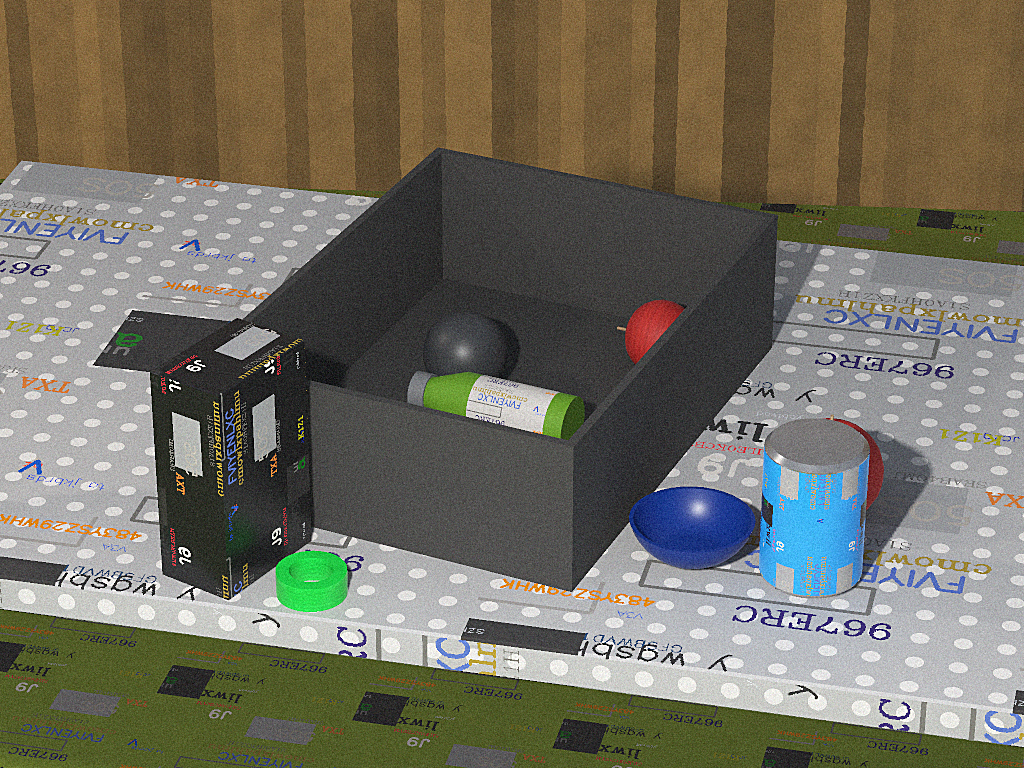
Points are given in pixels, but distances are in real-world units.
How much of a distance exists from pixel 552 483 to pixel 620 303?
0.416 metres

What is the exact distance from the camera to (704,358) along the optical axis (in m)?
2.469

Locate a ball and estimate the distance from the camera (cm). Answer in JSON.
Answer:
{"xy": [465, 345], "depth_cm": 250.6}

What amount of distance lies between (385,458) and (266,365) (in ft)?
0.414

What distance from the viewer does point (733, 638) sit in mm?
2253

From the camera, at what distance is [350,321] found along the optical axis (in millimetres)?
2570

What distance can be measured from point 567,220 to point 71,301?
42.0 centimetres

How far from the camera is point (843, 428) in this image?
2288 millimetres

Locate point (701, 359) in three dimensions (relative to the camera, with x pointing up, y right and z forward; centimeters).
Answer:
(1.9, 14.4, 246.3)

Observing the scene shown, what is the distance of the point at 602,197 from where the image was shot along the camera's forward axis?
2.617 m

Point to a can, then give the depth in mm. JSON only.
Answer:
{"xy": [813, 508], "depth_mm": 2256}

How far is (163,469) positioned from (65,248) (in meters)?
0.548

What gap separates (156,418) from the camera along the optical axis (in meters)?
2.258

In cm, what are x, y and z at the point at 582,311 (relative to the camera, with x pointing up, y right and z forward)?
(6.0, 5.8, 267.0)

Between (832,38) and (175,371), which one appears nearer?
(175,371)

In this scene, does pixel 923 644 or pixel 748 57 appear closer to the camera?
pixel 923 644

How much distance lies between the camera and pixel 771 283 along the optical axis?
8.479 feet

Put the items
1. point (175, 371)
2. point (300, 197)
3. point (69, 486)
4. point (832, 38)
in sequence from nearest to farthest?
point (175, 371) < point (69, 486) < point (300, 197) < point (832, 38)

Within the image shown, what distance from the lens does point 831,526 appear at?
2265mm
